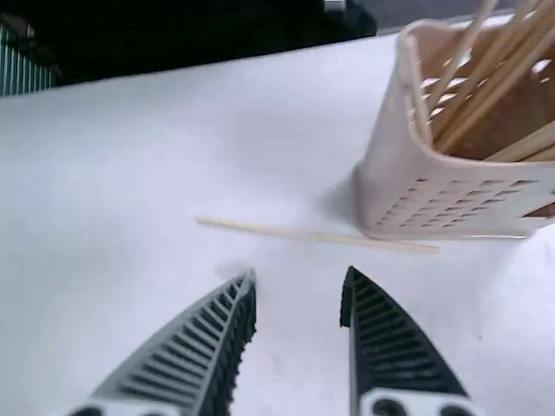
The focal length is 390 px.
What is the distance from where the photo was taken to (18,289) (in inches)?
11.44

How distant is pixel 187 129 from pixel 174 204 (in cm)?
6.5

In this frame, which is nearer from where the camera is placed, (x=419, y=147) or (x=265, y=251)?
(x=419, y=147)

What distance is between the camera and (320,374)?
275 mm

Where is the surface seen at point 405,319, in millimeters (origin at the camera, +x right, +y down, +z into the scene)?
(38, 32, 109)

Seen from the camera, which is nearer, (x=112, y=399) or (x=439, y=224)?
(x=112, y=399)

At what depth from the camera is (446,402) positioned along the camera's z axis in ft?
0.260

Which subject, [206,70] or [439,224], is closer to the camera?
[439,224]

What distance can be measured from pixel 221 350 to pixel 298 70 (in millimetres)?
288

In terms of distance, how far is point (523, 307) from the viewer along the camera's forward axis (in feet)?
0.928

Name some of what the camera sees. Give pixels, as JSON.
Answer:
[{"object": "cream perforated plastic basket", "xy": [434, 199]}]

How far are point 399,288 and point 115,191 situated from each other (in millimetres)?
227

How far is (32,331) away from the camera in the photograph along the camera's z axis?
28.3 cm

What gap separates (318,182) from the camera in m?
0.307

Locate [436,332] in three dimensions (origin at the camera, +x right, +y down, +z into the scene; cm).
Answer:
(11.9, 9.1, 28.0)

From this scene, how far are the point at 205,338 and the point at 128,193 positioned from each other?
0.232 m

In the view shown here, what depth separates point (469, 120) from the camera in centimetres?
22.8

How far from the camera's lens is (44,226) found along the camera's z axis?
30.5 cm
